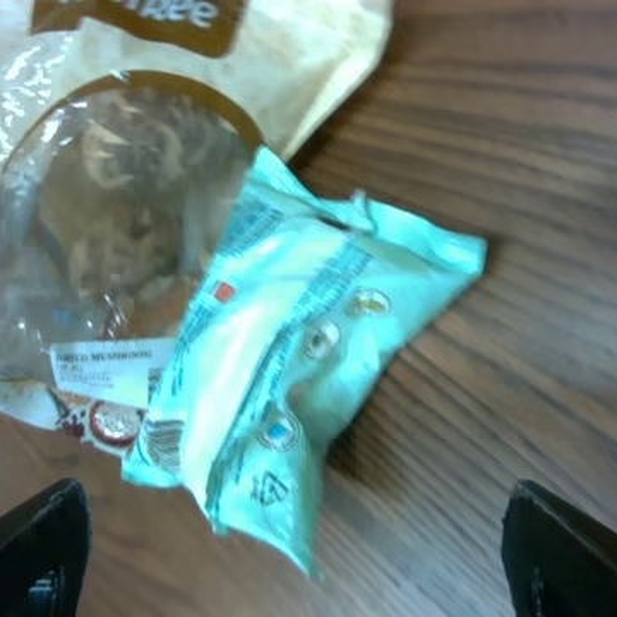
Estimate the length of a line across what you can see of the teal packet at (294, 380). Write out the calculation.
True size ≈ 10.6 cm
Endpoints: (227, 531), (375, 201)
Size in pixels = √((375 - 227)² + (531 - 201)²) = 362 px
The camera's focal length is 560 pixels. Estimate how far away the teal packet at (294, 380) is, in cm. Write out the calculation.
Depth = focal length · true size / size in pixels = 560 · 10.6 / 362 = 16.4 cm
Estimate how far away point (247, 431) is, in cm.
16.1
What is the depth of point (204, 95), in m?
0.169
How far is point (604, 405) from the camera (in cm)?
14.9
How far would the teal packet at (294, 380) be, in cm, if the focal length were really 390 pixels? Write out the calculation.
Depth = focal length · true size / size in pixels = 390 · 10.6 / 362 = 11.4 cm
